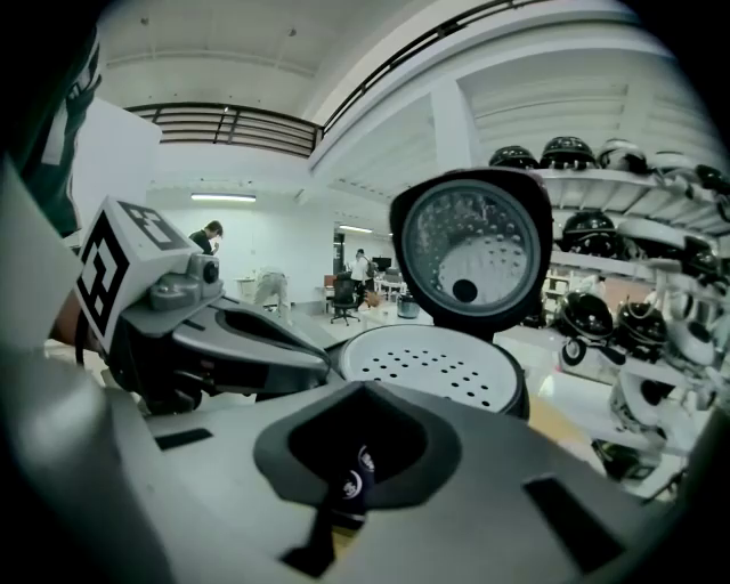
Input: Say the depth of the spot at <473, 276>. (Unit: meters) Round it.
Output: 0.3 m
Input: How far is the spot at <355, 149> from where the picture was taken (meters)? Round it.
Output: 1.6 m
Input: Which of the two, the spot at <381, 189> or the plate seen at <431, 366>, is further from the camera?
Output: The spot at <381, 189>
